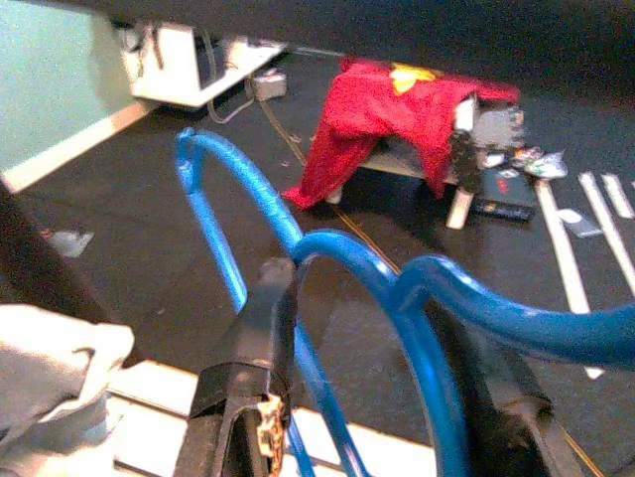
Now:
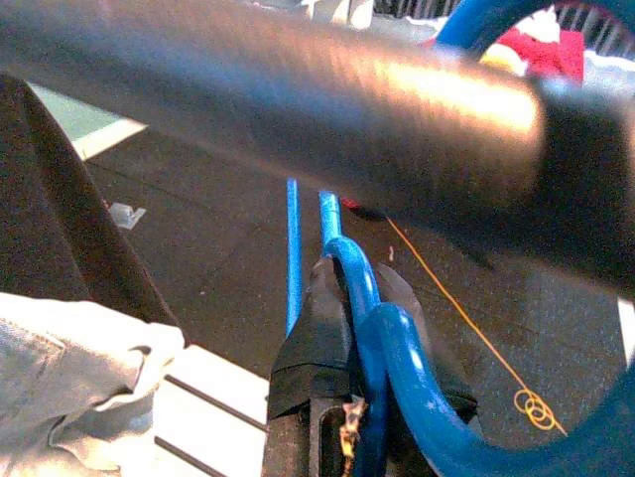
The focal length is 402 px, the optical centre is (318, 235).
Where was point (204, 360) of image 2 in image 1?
[170, 377]
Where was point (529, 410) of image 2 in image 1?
hidden
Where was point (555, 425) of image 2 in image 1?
hidden
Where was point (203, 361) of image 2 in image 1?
[169, 378]
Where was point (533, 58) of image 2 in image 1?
hidden
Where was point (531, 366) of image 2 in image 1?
hidden
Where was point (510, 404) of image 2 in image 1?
hidden
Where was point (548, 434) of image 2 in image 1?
hidden
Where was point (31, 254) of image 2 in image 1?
out of view
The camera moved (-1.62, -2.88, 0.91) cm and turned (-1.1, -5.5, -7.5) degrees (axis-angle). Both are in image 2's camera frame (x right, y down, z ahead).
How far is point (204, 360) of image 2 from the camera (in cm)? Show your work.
Same point in image 1: (170, 377)
Lens distortion: small
Without the rotation = (170, 377) rotated by (1.1, 5.5, 7.5) degrees = (197, 347)
Shift in y = 347 − 360 = -13 px
Pixels from centre = 347 − 235 = 112 px
Depth = (focal length × move down − pixels from centre × move ahead) ÷ shift = (402 × (-2.88) − 112 × 0.91) ÷ (-13) = (-1157.76 − 101.92) ÷ (-13) = -1259.68 ÷ (-13) = 96.9 cm
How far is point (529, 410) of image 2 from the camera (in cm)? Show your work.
Same point in image 1: hidden, so can't triangulate
Estimated depth ≈ 91.6 cm
